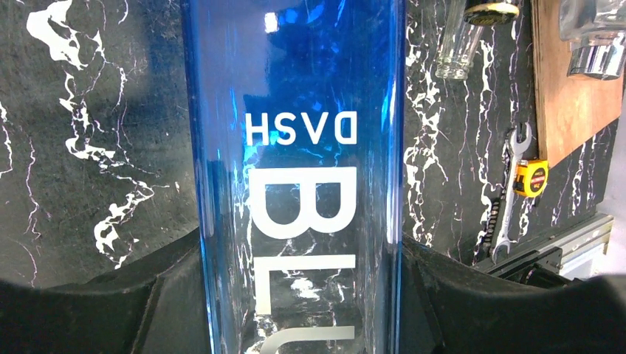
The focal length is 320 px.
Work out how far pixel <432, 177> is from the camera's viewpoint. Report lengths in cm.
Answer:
about 41.0cm
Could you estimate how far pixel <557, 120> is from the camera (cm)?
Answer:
about 49.2cm
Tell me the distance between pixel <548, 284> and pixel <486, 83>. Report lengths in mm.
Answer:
about 379mm
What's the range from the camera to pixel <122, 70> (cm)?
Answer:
about 23.4cm
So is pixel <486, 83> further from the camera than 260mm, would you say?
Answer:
yes
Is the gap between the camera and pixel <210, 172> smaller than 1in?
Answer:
no
